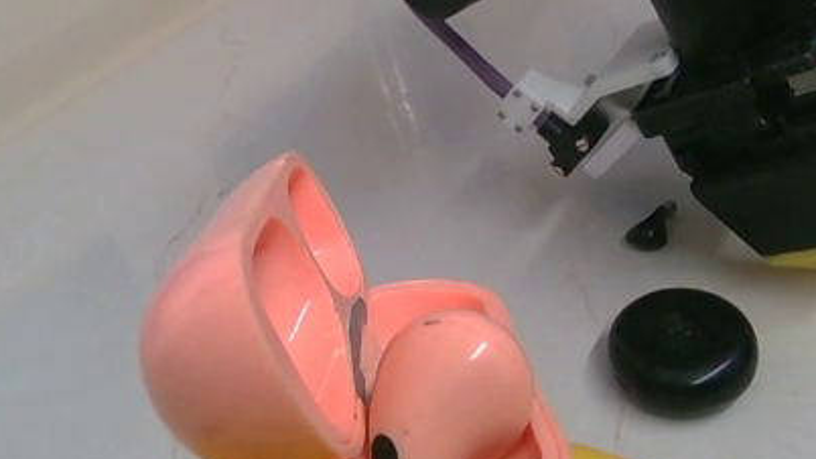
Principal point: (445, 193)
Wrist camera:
Query: What are the camera-frame x, y, z coordinates of the black round disc, in centimetres? The axes are x right, y up, z backward.
Result: (7.7, -5.0, -26.1)
Query: What is the position of the earbud in centimetres, measured from the camera along the axes x right, y up, z backward?
Result: (0.1, -1.8, -6.9)
